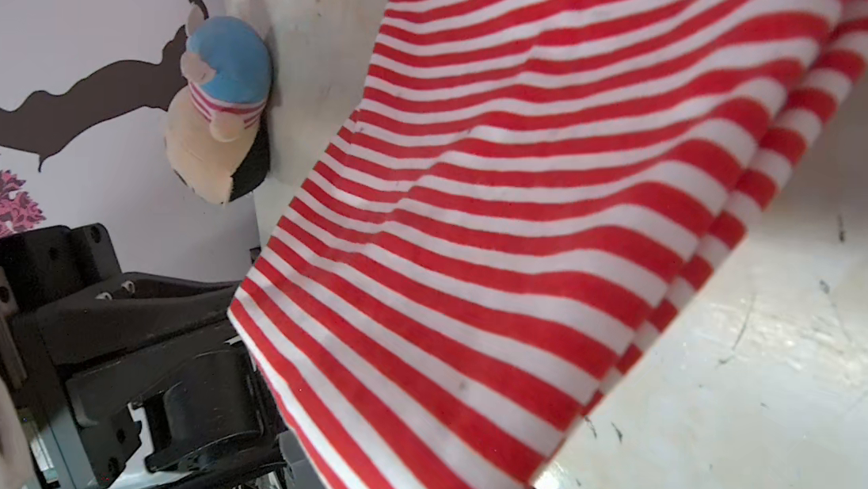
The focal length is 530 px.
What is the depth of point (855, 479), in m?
0.142
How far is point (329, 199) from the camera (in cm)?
22.7
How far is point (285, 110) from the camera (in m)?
0.509
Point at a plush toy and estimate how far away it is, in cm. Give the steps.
Pixel: (217, 135)
Opposite edges: (170, 103), (264, 106)
Size in the image = sqrt((264 - 170)^2 + (106 - 103)^2) = 94 px
Actual size: about 9.5 cm
Distance from the camera = focal length * actual size / size in the image = 530 * 9.5 / 94 = 53.6 cm
